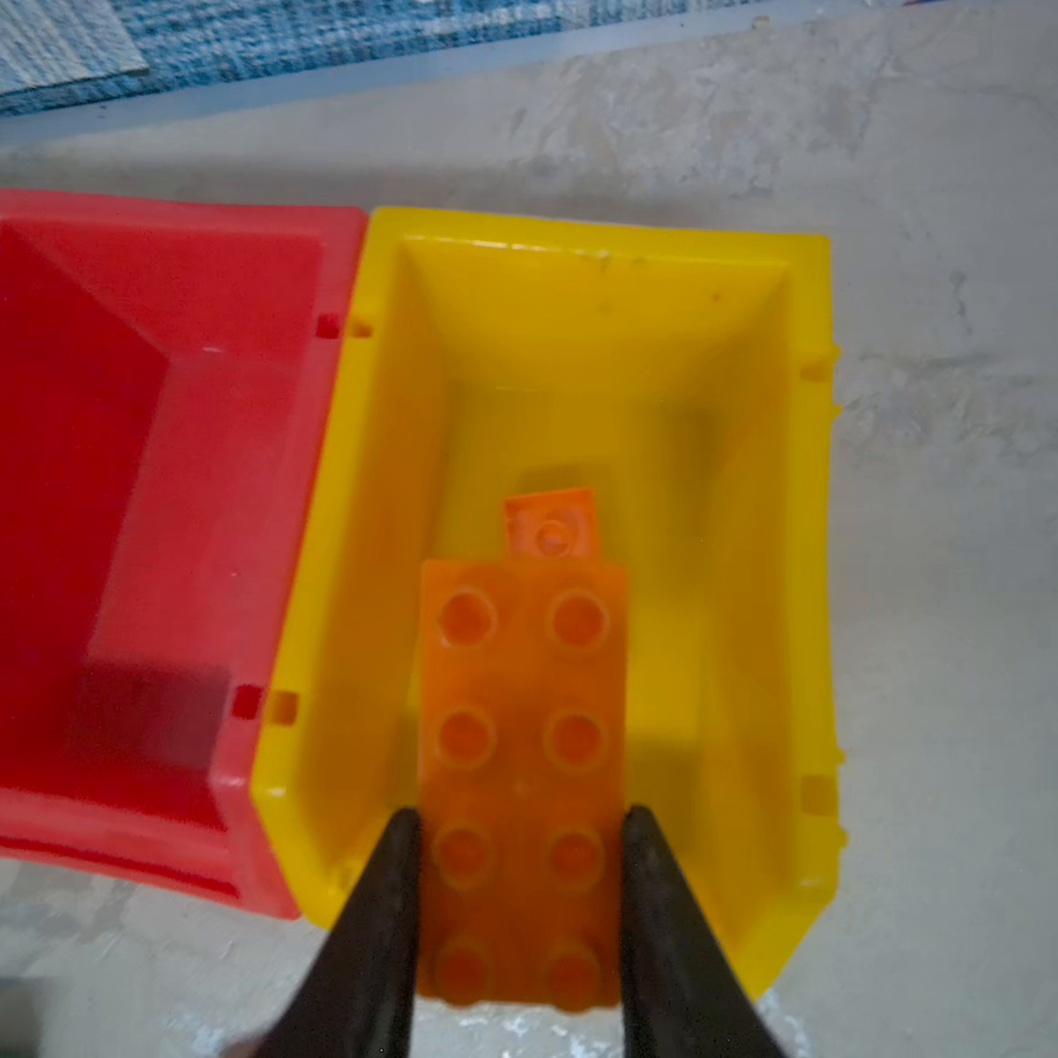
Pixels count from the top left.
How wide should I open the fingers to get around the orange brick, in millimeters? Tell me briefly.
Approximately 30 mm.

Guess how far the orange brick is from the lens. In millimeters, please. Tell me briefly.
Depth: 87 mm.

